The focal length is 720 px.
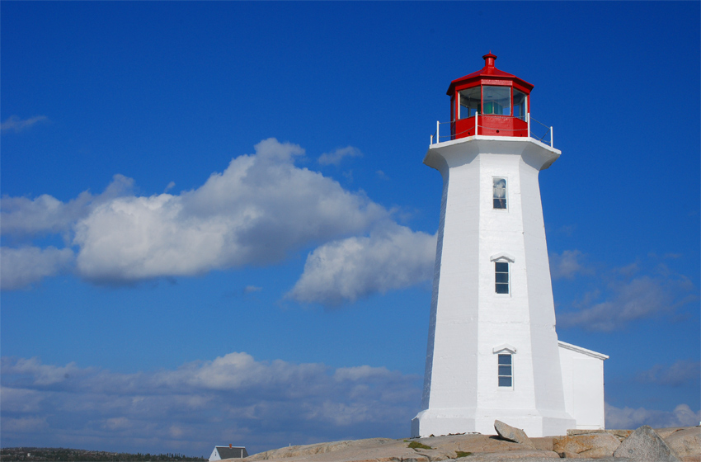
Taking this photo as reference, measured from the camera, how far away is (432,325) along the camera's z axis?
2556cm

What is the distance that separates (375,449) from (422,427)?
4926 mm

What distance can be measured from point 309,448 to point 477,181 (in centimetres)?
1089

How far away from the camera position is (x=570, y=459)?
16.2 m

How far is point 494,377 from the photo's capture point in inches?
927

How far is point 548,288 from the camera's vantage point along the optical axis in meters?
25.3

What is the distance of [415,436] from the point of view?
79.6 ft

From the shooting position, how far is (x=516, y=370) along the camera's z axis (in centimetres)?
2362

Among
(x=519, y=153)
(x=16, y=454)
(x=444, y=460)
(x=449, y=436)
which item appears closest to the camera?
(x=444, y=460)

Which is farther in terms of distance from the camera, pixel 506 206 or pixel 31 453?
pixel 31 453

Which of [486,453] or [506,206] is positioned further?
[506,206]

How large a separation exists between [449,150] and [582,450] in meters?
12.1

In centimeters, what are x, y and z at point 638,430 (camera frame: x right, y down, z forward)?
(651, 450, 1619)

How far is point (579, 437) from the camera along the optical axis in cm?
1766

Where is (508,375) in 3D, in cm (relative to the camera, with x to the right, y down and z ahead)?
(521, 477, 2364)

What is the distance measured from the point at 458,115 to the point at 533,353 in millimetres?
9133

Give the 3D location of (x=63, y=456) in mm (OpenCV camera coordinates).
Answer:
(-16600, 13028, 41406)

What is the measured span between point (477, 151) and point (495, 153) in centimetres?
65

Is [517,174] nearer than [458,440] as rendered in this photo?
No

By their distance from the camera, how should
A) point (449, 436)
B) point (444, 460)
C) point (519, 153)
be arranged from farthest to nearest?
1. point (519, 153)
2. point (449, 436)
3. point (444, 460)

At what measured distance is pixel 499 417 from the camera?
75.2 ft

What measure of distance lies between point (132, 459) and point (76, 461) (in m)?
2.97

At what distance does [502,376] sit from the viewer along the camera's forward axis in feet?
77.6
